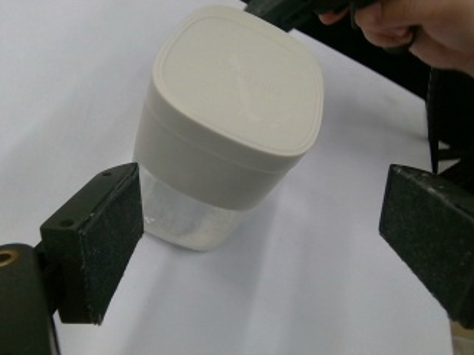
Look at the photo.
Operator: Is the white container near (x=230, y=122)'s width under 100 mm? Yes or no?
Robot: yes
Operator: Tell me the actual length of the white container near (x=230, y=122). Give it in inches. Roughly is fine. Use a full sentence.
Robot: Physically, the white container near (x=230, y=122) is about 5 in in length.
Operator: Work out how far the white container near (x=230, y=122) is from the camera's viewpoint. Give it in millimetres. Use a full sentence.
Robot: The white container near (x=230, y=122) appears at a camera distance of 126 mm.
